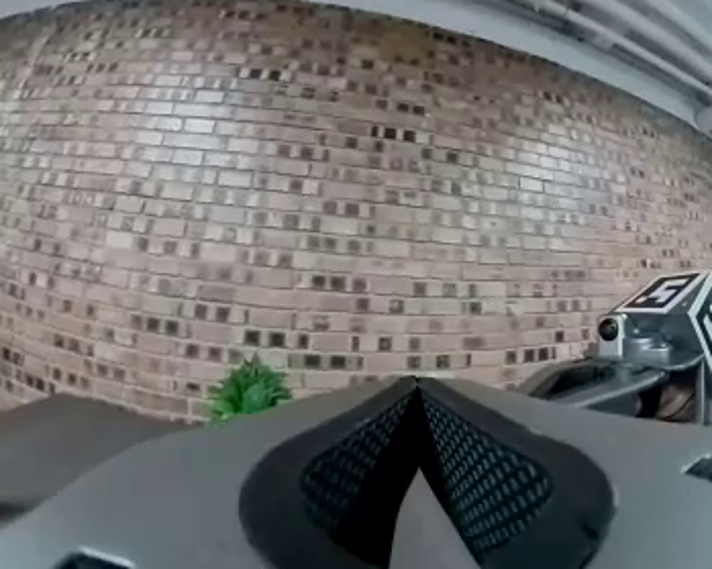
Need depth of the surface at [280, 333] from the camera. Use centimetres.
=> 96.2 centimetres
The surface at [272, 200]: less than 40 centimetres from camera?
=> no
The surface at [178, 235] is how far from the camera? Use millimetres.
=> 941 millimetres
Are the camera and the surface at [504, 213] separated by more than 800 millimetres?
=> yes
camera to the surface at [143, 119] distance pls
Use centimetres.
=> 93.0 centimetres
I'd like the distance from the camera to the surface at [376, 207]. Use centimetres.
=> 98.4 centimetres
